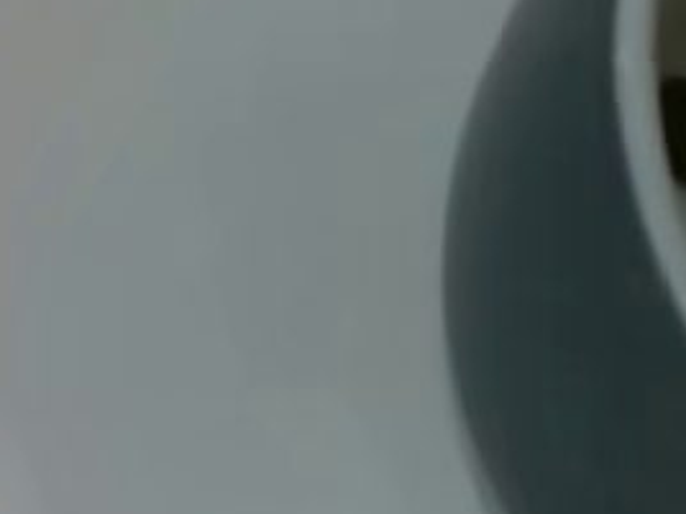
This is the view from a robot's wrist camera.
Prompt: 40 cm — is the surface at 93,425 closer than that to the camera? Return a boolean.
Response: True

Prompt: Depth of the surface at 29,295 from the viewer in cm? Round it. Just the number.
Response: 18

Prompt: Looking at this photo, what's the depth of the surface at 298,415 in cm? Round it. Just the number.
Response: 17

Prompt: Is the surface at 24,292 at less than 30 cm from the camera? Return a boolean.
Response: True

Prompt: Can you tell how far the surface at 103,164 is from the camera in cm? Round it. Just the number.
Response: 18

Prompt: Tell me if the surface at 208,331 is beyond 8.5 cm from the camera. Return a boolean.
Response: True

Prompt: Calculate the distance from the surface at 103,164 to the surface at 357,44. (Unit: cm) Round it. Just the number.
Response: 3

